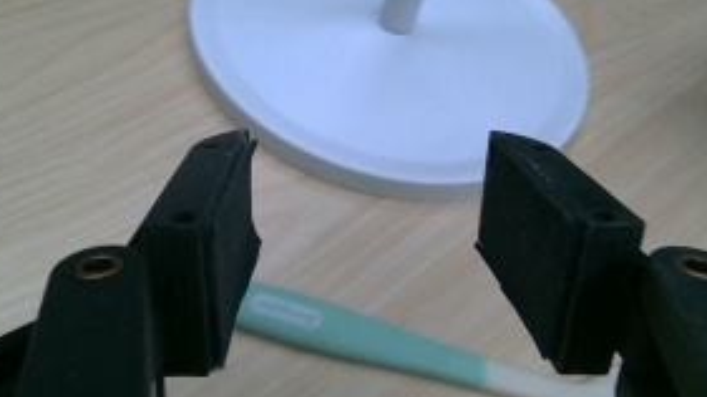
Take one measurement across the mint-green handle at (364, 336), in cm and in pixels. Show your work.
True size ≈ 1.5 cm
Endpoints: (357, 361), (370, 317)
Size in pixels = √((370 - 357)² + (361 - 317)²) = 46 px
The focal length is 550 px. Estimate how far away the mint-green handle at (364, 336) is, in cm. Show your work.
Depth = focal length · true size / size in pixels = 550 · 1.5 / 46 = 17.9 cm
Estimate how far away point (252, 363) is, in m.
0.18
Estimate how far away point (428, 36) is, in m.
0.29
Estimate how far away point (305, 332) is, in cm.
18.5
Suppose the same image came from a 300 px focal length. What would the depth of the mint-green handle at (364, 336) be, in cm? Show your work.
Depth = focal length · true size / size in pixels = 300 · 1.5 / 46 = 9.8 cm
